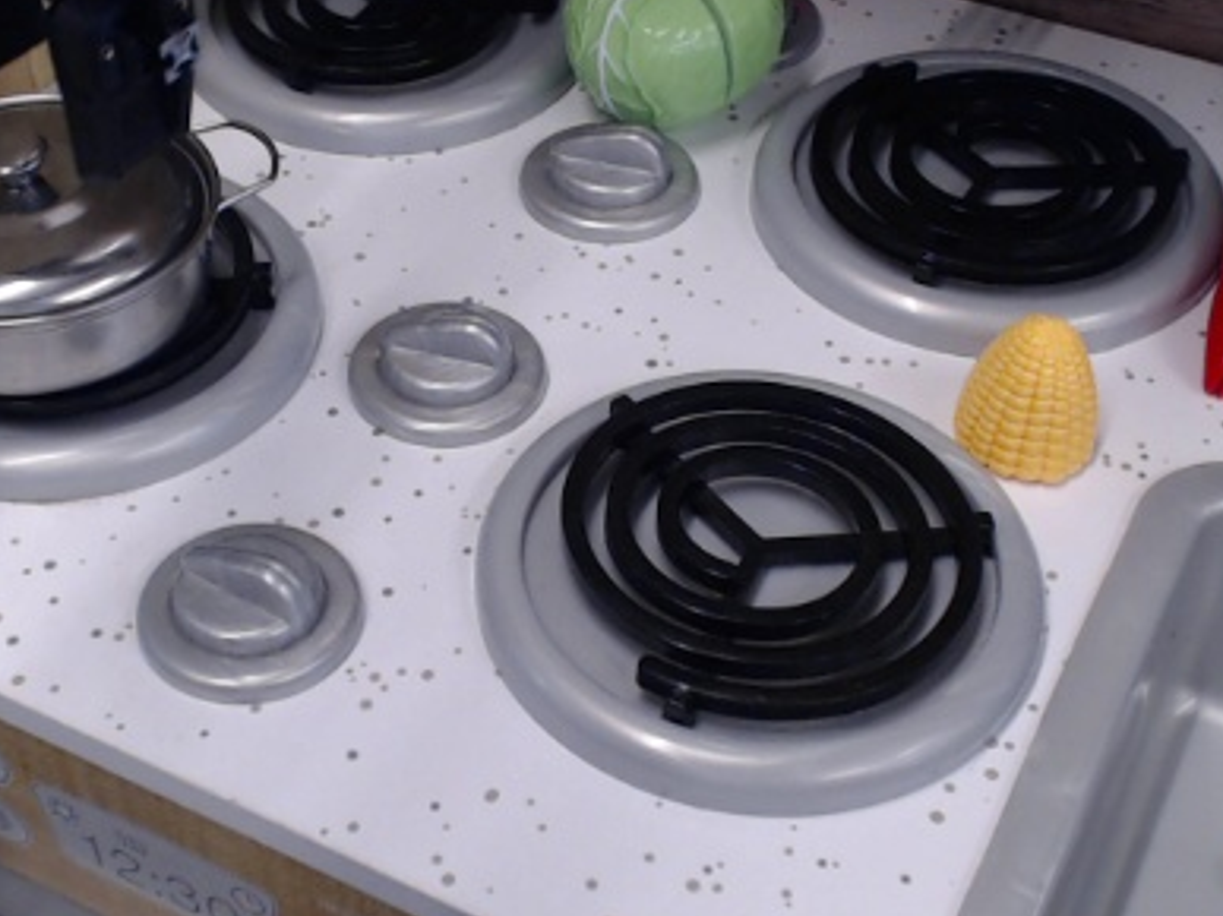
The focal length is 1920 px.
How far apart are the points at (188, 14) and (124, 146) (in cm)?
3.6
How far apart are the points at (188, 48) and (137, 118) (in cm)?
3.5
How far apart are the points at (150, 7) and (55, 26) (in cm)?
2.2
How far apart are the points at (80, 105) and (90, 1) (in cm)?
2.6
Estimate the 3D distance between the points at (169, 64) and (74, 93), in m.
0.025
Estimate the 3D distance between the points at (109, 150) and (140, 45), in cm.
3.1
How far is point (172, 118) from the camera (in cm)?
42.6
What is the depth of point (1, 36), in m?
0.450
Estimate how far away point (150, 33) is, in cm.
38.2
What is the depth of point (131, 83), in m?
0.411
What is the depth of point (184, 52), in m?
0.389
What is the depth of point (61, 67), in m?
0.396
